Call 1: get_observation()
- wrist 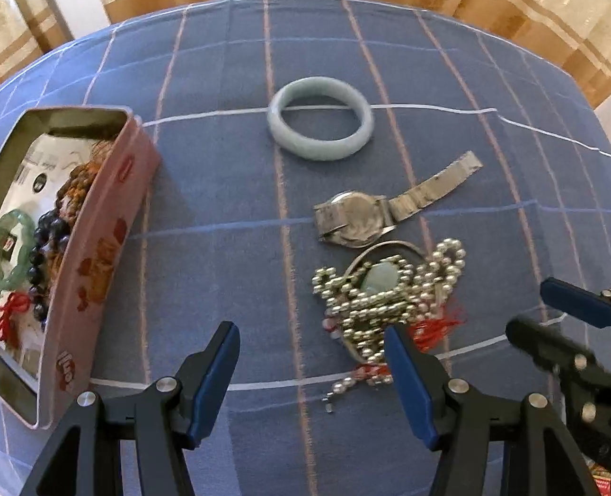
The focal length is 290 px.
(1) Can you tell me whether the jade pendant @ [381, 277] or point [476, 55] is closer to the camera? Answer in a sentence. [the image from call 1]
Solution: Depth-wise, of the jade pendant @ [381, 277] and point [476, 55], the nearer is the jade pendant @ [381, 277].
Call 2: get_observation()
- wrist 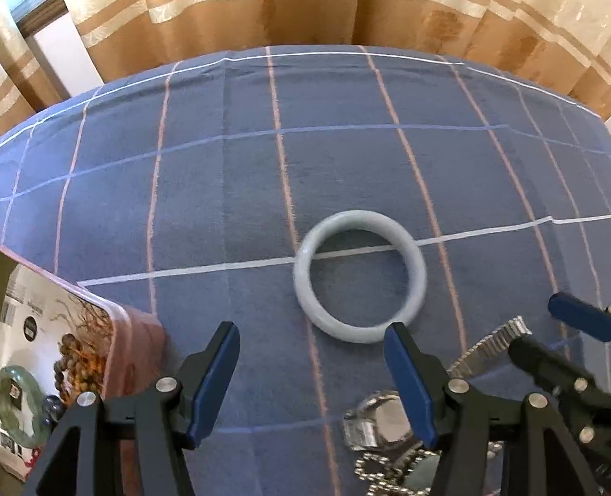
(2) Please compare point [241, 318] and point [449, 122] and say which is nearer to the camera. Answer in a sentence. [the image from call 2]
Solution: In the comparison between point [241, 318] and point [449, 122], the closer to the camera is point [241, 318].
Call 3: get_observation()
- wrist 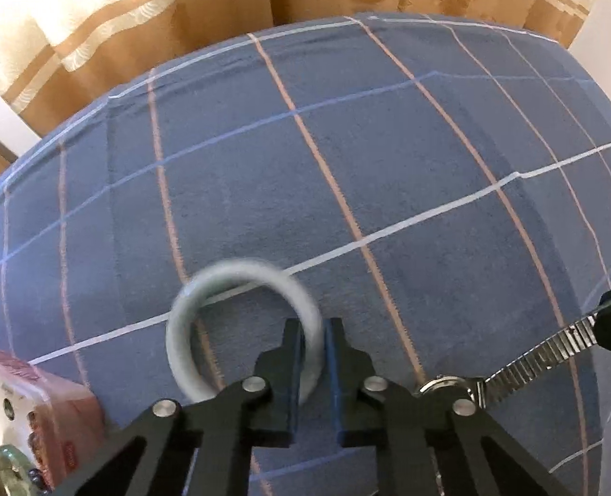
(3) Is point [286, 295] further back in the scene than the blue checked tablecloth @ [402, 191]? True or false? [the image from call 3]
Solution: False.
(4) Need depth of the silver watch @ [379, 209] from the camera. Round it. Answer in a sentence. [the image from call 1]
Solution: The range from the camera to the silver watch @ [379, 209] is 17 centimetres.
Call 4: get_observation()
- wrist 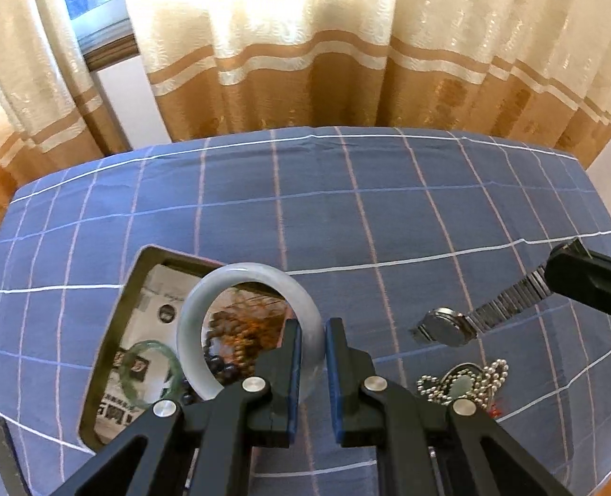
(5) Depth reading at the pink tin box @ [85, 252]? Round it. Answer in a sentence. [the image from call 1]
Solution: The photo places the pink tin box @ [85, 252] at a depth of 12 centimetres.
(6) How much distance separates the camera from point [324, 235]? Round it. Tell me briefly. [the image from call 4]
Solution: Looking through the camera, point [324, 235] is about 30 centimetres away.
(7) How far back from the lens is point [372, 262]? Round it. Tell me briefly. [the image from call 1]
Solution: The z-distance from the camera to point [372, 262] is 16 centimetres.
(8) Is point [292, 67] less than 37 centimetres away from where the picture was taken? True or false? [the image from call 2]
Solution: True.
